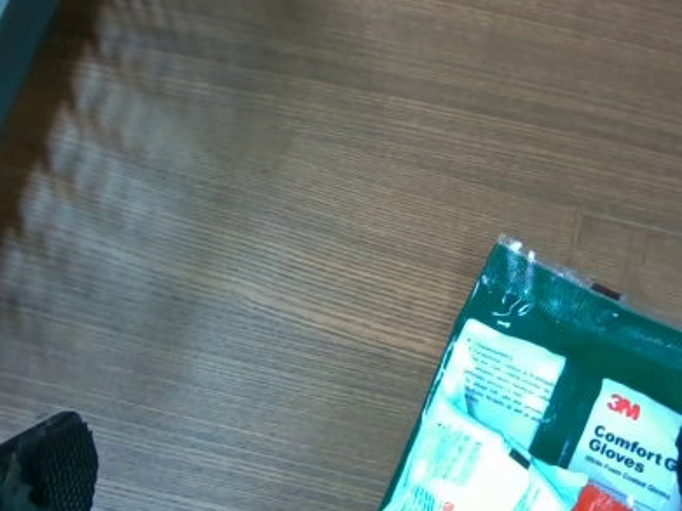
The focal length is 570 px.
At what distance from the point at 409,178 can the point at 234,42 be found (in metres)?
0.132

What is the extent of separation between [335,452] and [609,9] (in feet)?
0.989

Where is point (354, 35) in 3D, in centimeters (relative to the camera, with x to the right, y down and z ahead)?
(0.9, -13.0, 33.2)

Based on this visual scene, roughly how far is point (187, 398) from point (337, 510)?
0.092 meters

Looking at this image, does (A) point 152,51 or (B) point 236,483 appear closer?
(B) point 236,483

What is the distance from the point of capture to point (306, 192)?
31.1cm

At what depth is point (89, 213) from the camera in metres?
0.315

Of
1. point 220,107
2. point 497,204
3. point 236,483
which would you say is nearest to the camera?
point 236,483

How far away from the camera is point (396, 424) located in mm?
281

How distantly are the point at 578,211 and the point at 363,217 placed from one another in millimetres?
118

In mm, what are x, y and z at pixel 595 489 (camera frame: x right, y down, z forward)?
(117, 107, 251)

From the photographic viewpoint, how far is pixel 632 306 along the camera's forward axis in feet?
0.928

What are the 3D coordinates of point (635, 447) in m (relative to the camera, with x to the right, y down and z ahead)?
(0.140, 0.091, 0.257)

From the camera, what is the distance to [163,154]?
12.63 inches

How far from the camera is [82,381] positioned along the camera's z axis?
29.5 cm

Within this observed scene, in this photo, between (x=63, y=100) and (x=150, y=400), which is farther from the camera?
(x=63, y=100)

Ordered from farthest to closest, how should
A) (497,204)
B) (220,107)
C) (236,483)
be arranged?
1. (220,107)
2. (497,204)
3. (236,483)

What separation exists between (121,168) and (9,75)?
0.251 ft

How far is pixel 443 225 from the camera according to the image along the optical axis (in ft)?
0.995

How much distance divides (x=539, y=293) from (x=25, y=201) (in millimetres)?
278

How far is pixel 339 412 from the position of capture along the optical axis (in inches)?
11.19

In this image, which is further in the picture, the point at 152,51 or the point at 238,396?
the point at 152,51

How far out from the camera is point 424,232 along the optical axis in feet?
0.993
